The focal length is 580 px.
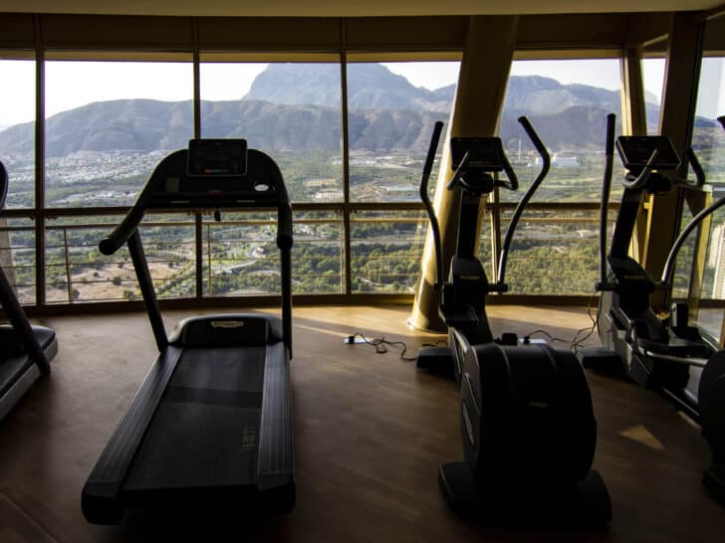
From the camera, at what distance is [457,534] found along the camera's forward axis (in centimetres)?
220

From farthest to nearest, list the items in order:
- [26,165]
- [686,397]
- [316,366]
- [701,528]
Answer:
[26,165] > [316,366] > [686,397] > [701,528]

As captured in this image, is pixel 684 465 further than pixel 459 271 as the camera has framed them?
No

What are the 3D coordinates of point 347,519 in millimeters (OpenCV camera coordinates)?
(-63, 982, 2275)

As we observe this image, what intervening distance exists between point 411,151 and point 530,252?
1.48 meters

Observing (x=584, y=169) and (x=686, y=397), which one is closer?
(x=686, y=397)

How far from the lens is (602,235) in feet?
11.5

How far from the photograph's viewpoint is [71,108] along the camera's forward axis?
5069mm

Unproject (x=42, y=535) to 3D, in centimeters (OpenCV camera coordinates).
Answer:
(-123, 101, 215)

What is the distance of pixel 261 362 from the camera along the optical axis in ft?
11.0

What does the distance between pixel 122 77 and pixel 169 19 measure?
2.23 ft

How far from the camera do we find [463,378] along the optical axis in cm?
249

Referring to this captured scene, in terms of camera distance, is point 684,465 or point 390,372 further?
point 390,372

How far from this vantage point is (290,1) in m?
3.55

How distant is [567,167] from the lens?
18.1 ft

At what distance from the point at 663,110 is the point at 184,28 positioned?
405 centimetres

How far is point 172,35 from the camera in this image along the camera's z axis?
505 cm

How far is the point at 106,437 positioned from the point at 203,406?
601 mm

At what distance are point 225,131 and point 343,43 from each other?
135cm

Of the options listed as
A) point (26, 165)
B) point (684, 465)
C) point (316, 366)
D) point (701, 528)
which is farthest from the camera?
point (26, 165)

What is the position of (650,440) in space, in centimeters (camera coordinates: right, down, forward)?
(145, 85, 297)

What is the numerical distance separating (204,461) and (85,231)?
3.65 m

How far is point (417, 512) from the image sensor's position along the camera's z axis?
2.32 meters
